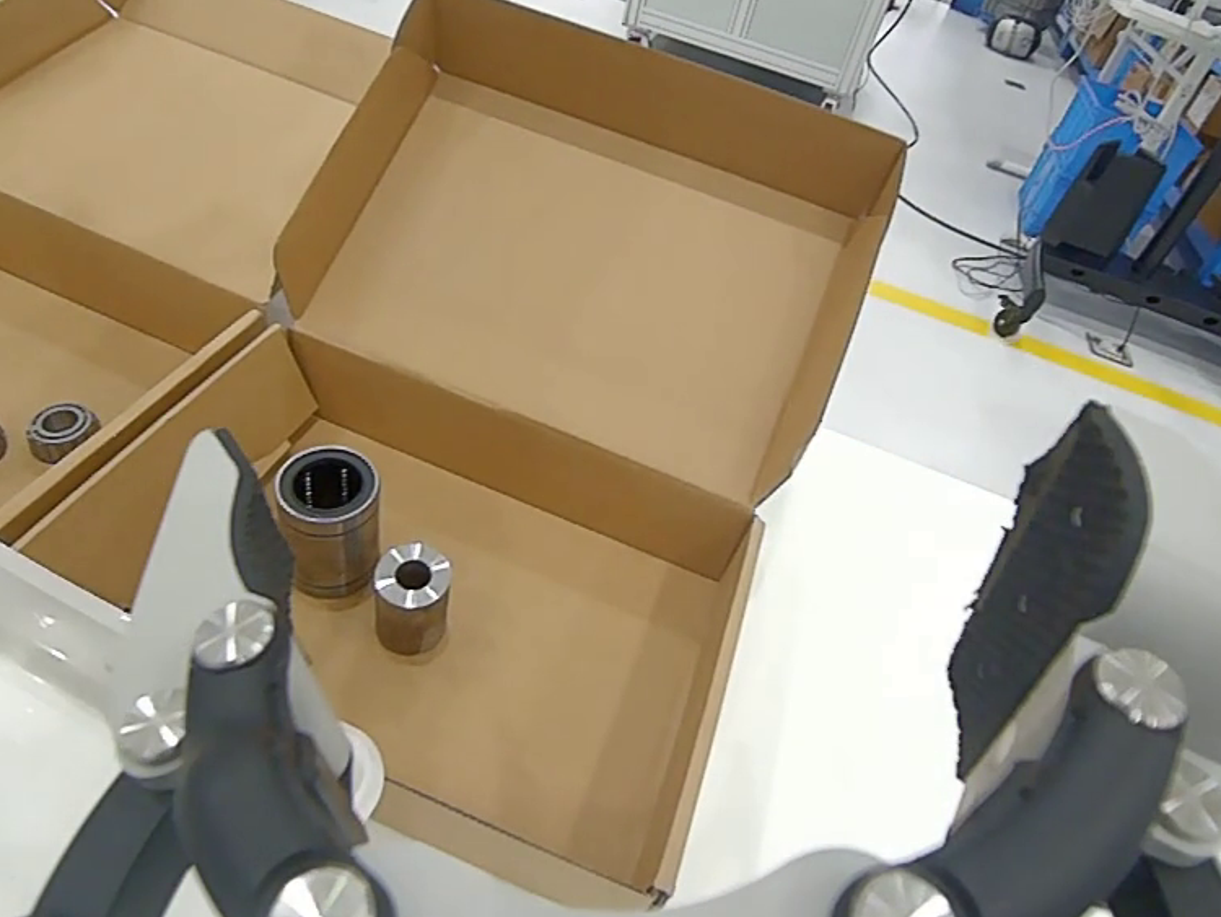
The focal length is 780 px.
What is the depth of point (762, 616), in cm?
47.9
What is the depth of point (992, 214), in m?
2.58
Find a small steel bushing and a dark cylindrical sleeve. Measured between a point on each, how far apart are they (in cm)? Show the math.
Small steel bushing: at (414, 593), depth ≈ 38.9 cm
Dark cylindrical sleeve: at (324, 518), depth ≈ 38.4 cm
Offset in the image plane ≈ 5.7 cm
Depth offset = 38.9 - 38.4 = 0.5 cm
Distance = √(offset in the image plane² + depth offset²) = √(5.7² + 0.5²) = 5.7 cm
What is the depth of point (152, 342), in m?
0.53
